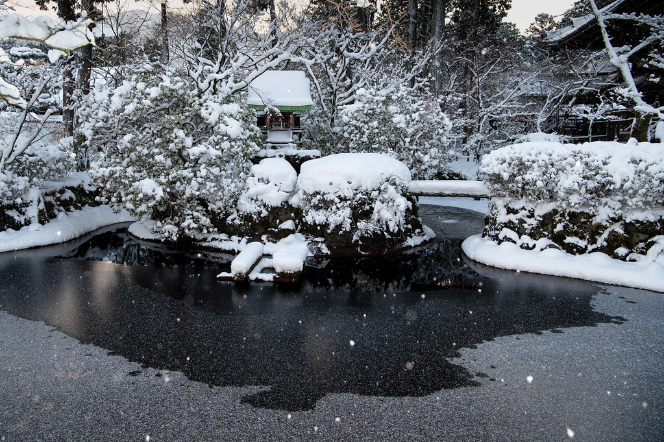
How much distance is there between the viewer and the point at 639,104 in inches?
464

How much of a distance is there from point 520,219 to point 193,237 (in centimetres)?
822

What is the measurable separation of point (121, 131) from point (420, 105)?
10.9m

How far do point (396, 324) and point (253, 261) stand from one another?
11.8ft

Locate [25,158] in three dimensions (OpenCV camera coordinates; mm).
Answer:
(-8374, -1703, 11086)

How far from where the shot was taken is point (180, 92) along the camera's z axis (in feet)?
32.8

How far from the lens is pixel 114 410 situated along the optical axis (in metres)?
3.86

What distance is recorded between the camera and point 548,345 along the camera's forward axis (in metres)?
5.27

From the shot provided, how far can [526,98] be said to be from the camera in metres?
24.2

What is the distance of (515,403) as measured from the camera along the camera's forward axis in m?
4.01

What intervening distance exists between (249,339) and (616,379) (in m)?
4.33

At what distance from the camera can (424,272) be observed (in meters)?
8.61

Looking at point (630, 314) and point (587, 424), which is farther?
point (630, 314)

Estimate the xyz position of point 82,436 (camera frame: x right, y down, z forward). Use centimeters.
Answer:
(-216, 186, 350)

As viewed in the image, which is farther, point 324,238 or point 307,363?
point 324,238

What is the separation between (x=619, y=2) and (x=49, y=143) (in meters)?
19.4

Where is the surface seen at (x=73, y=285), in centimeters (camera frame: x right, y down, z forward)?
(-487, 121, 762)

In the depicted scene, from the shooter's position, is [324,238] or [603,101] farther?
[603,101]

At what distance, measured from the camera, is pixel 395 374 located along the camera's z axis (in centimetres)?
453

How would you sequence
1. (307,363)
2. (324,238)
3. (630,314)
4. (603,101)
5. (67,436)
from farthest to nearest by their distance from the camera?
(603,101)
(324,238)
(630,314)
(307,363)
(67,436)

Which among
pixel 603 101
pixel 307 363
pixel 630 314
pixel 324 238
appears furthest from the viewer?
pixel 603 101

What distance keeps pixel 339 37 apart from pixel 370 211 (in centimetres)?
1477

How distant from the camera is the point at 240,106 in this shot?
1171 centimetres
